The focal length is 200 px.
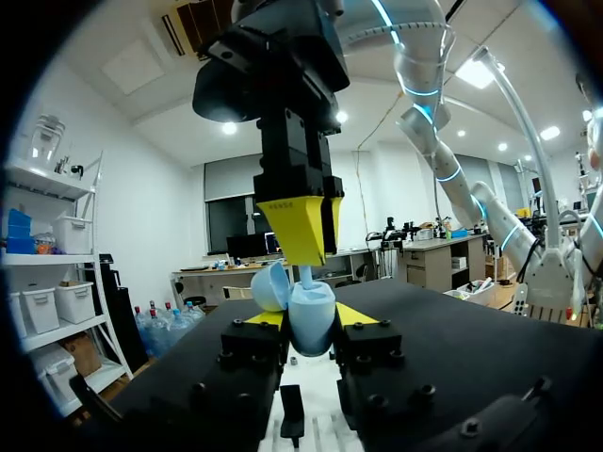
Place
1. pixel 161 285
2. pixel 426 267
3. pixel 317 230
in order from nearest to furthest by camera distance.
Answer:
1. pixel 317 230
2. pixel 426 267
3. pixel 161 285

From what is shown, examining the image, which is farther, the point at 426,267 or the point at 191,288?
the point at 191,288

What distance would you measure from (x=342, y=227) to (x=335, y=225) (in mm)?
3032

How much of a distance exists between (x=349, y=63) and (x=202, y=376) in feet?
7.645

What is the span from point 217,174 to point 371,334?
11.759 ft

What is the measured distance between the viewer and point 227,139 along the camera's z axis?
246.5 centimetres

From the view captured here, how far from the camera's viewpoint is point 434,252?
1.661m

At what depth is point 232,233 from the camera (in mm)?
3109

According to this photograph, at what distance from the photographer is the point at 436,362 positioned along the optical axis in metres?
0.189

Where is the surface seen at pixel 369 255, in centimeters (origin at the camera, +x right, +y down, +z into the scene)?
(86.8, 37.9, 281.6)

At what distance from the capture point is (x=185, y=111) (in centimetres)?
159.0

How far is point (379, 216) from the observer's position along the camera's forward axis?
319.0cm

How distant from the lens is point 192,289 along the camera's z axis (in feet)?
8.780

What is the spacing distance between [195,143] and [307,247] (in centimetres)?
302.6

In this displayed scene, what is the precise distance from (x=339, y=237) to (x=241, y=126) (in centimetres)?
217.9

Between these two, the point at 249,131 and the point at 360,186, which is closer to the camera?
the point at 249,131

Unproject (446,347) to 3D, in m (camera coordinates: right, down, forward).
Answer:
(0.209, 0.183, 0.212)

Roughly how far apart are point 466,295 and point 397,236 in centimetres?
100.0

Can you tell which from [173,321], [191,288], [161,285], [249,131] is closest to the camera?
[173,321]

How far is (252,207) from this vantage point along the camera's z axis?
3178 mm

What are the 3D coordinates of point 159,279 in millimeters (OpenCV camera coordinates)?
(-1874, 612, 1881)

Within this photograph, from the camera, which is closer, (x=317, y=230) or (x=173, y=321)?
(x=317, y=230)

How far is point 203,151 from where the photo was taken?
2.568 m
